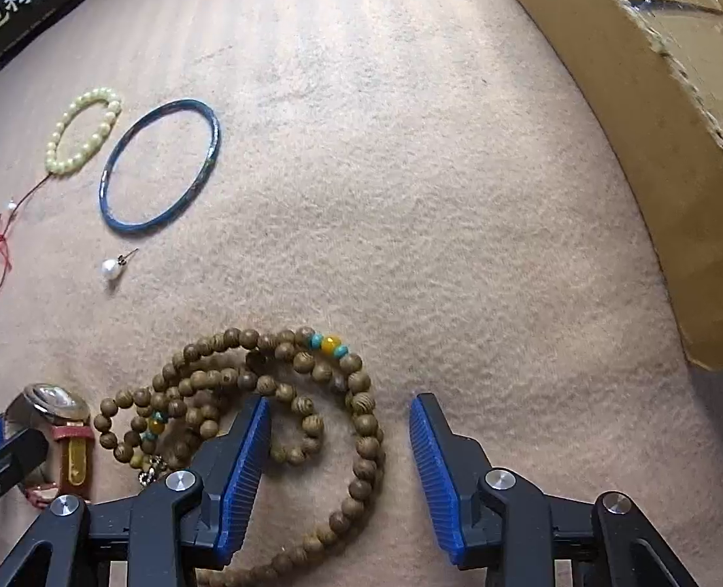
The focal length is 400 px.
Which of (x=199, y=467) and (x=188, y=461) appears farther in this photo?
(x=188, y=461)

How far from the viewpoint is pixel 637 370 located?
4.20 inches

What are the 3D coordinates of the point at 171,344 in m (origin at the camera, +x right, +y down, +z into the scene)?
(-0.070, 0.019, 0.136)

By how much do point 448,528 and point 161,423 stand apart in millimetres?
100

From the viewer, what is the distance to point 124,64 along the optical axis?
0.188 metres

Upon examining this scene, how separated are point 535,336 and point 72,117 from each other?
27.4 cm

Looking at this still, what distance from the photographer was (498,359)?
0.116 meters

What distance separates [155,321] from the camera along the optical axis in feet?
0.459

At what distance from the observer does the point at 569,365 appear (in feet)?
0.367

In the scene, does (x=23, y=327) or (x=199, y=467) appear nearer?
(x=199, y=467)

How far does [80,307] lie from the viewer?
0.490 feet

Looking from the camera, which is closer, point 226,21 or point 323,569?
point 323,569

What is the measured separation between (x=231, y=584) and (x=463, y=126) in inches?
7.22

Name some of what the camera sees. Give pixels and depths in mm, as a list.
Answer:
- tan blanket [414,191]: 132 mm
- wooden bead mala [277,421]: 124 mm

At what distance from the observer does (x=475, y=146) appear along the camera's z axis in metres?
0.132

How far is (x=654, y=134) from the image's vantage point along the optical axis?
3.36 inches

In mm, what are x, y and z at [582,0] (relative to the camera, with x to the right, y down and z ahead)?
(69, -90, 85)

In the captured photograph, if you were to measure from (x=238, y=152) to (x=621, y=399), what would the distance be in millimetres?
166
